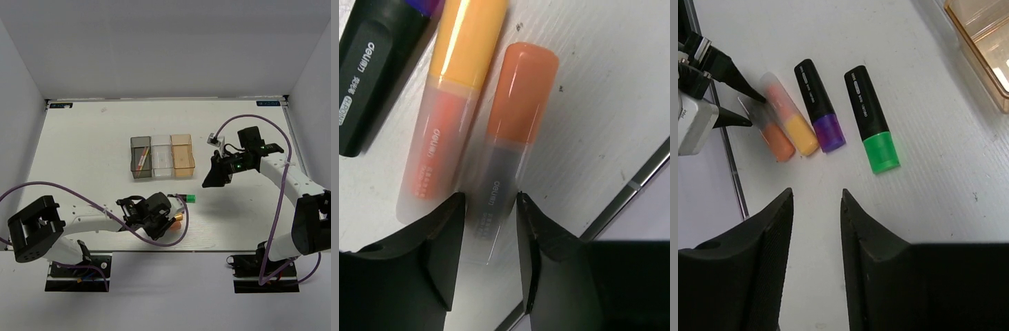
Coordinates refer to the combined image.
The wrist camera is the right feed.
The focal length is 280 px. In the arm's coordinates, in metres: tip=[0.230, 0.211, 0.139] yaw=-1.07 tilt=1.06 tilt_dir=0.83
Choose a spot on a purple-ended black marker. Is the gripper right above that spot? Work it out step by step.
Purple-ended black marker: pixel (822, 107)
Spot straight below the gripper: (889, 193)
Error right in the image ~ -0.064 m
Error up in the image ~ 0.087 m
Image right, in the arm's axes = (cos(yaw), sin(yaw)) = (cos(-1.07), sin(-1.07)) = (0.480, -0.877)
Image up, in the arm's axes = (-sin(yaw), cos(yaw)) = (0.877, 0.480)
Move = error right * image right + error up * image up = -0.064 * (0.480, -0.877) + 0.087 * (0.877, 0.480) = (0.046, 0.098) m
Goal = tip + move = (0.230, 0.211) + (0.046, 0.098) = (0.276, 0.309) m
Distance to move = sqrt(0.046**2 + 0.098**2) = 0.108 m
Lined up (within 0.02 m)? 0.108 >= 0.02, so no
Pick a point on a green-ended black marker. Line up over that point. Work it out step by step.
Green-ended black marker: pixel (872, 125)
Spot straight below the gripper: (889, 193)
Error right in the image ~ -0.010 m
Error up in the image ~ 0.061 m
Image right, in the arm's axes = (cos(yaw), sin(yaw)) = (cos(-1.07), sin(-1.07)) = (0.480, -0.877)
Image up, in the arm's axes = (-sin(yaw), cos(yaw)) = (0.877, 0.480)
Move = error right * image right + error up * image up = -0.010 * (0.480, -0.877) + 0.061 * (0.877, 0.480) = (0.049, 0.038) m
Goal = tip + move = (0.230, 0.211) + (0.049, 0.038) = (0.279, 0.249) m
Distance to move = sqrt(0.049**2 + 0.038**2) = 0.062 m
Lined up before the move (within 0.02 m)? 0.062 >= 0.02, so no
